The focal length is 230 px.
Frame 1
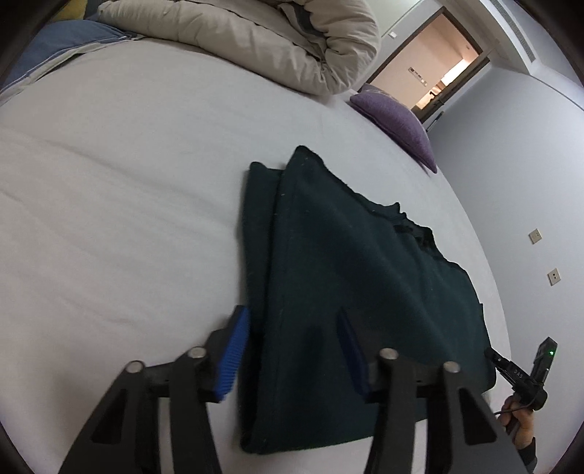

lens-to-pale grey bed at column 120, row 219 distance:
9.4cm
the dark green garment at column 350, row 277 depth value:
14.0cm
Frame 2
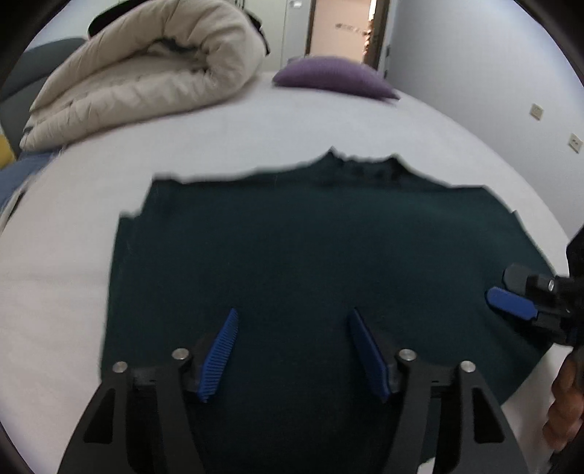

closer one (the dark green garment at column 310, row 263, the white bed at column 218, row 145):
the dark green garment
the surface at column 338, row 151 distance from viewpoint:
22.2cm
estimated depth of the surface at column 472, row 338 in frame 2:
9.2cm
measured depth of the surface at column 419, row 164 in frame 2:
22.9cm
